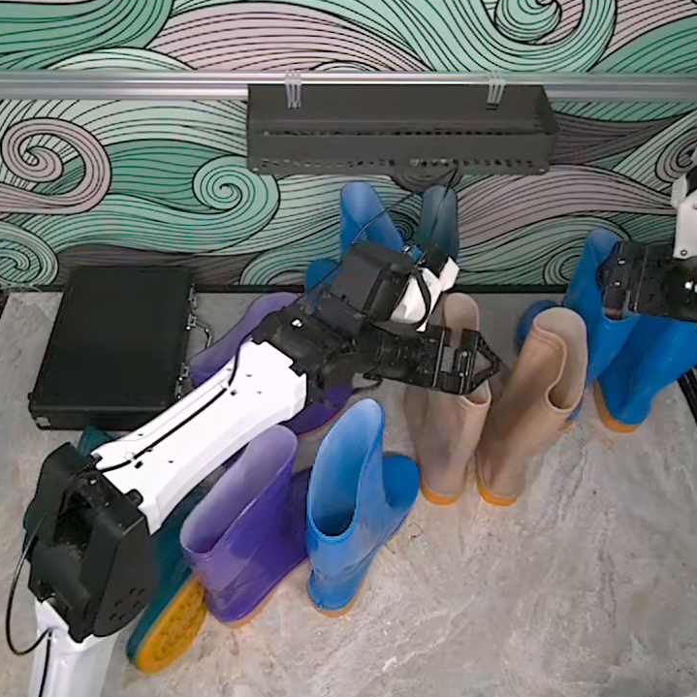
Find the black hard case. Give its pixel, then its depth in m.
(121, 337), 1.098 m
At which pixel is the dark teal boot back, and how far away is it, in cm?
(438, 232), 103.6 cm
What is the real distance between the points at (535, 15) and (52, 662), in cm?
92.2
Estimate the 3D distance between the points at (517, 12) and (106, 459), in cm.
78.1
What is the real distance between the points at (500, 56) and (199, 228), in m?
0.53
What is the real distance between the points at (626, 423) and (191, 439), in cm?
76.7
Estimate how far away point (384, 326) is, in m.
0.70
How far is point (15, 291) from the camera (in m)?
1.25
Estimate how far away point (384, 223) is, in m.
0.95
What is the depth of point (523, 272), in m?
1.25
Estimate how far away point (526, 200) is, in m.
1.15
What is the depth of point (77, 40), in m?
0.95
